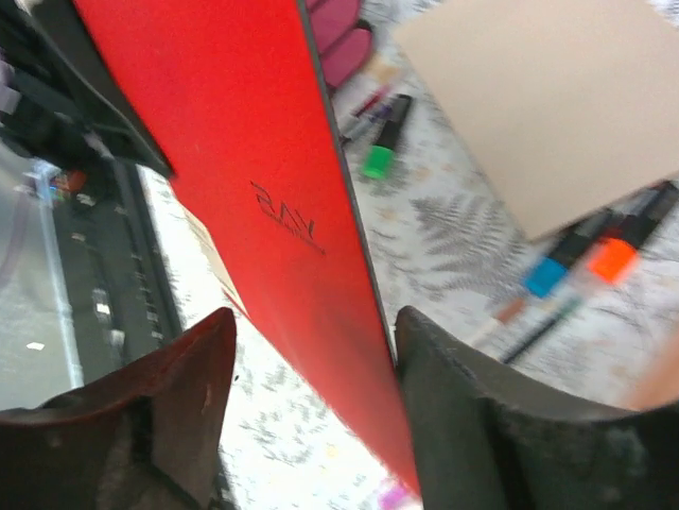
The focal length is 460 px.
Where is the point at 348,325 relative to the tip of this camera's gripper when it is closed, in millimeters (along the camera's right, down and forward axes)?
(11, 5, 17)

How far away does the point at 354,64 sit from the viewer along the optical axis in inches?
21.76

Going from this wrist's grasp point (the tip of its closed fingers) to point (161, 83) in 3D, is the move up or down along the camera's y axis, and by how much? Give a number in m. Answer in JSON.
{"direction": "up", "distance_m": 0.096}

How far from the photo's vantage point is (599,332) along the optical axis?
412 mm

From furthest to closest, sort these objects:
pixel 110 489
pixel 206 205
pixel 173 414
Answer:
pixel 206 205 → pixel 173 414 → pixel 110 489

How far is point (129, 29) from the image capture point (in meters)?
0.191

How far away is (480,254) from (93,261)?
488mm

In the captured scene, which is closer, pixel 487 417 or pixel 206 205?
pixel 487 417

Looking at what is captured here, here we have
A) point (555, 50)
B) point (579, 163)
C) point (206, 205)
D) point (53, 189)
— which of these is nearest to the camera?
point (206, 205)

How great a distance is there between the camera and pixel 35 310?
0.602m

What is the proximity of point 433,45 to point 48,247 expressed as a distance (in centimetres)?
58.6

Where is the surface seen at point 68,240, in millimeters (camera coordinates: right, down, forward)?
(-380, -20, 622)

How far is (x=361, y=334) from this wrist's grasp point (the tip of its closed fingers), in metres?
0.020

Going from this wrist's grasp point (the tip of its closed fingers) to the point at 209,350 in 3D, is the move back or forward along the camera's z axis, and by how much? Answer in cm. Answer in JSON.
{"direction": "back", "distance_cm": 3.7}

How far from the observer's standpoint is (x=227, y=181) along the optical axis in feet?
0.631

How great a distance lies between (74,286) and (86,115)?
1.236 ft

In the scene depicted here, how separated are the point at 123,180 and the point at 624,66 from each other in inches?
24.20

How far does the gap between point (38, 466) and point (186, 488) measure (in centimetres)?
5.1

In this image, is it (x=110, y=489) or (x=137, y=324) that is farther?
(x=137, y=324)

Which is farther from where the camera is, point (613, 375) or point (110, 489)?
point (613, 375)

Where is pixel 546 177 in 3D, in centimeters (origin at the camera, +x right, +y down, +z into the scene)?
(20.4, -7.6, 46.2)

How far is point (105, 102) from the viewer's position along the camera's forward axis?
0.268 m

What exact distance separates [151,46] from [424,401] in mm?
173

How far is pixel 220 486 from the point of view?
46.4 cm

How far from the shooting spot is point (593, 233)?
0.429 meters

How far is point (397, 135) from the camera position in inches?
20.41

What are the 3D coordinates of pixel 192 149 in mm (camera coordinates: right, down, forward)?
(-69, -50, 213)
